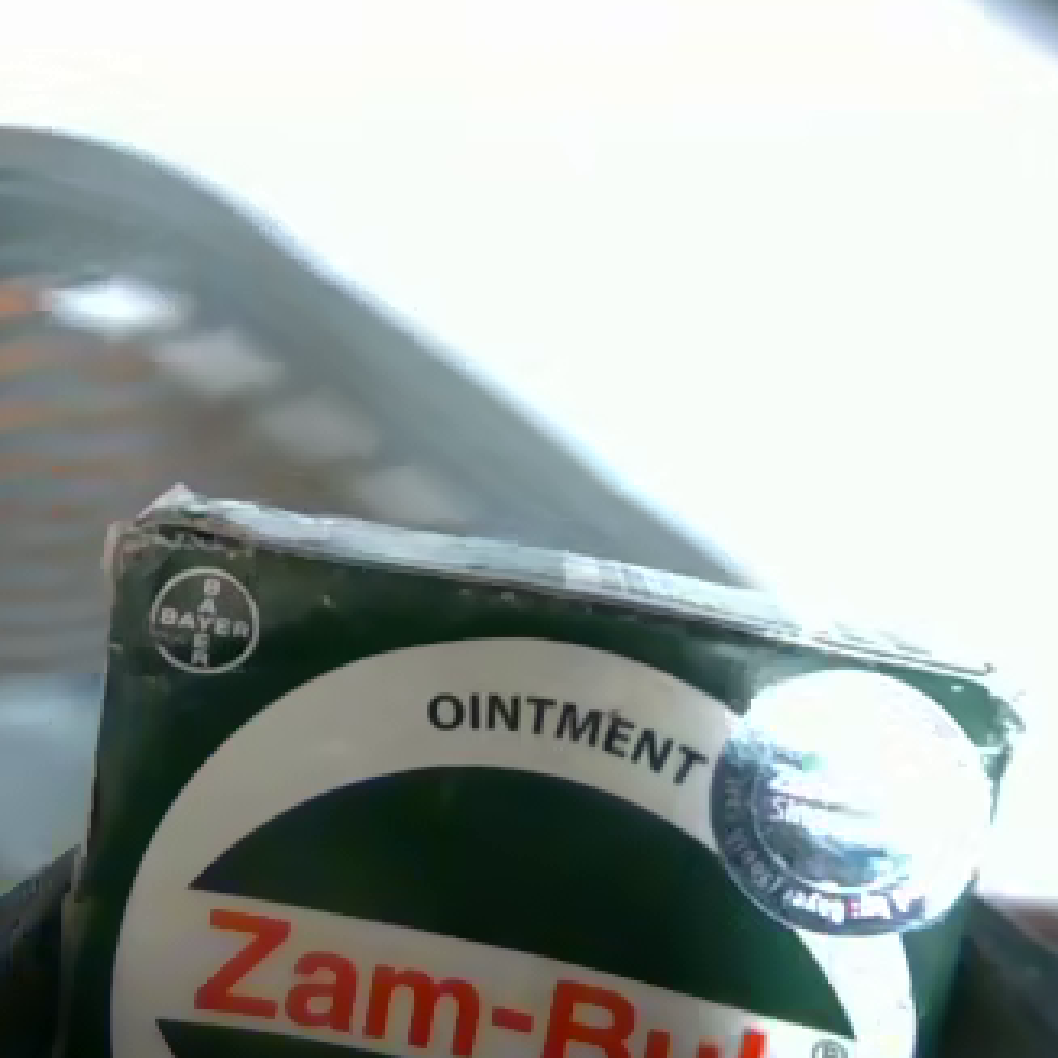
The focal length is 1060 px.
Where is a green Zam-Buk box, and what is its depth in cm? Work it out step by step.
Position in the image: (541, 820)
Endpoints: (95, 797), (963, 897)
Apparent size = sqrt((963 - 95)**2 + (897 - 797)**2) = 874 px
Real size ~ 6.0 cm
Depth = focal length * real size / apparent size = 1060 * 6.0 / 874 = 7.3 cm
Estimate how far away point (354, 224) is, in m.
0.51
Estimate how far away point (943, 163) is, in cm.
40.0
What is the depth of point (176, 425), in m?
0.33
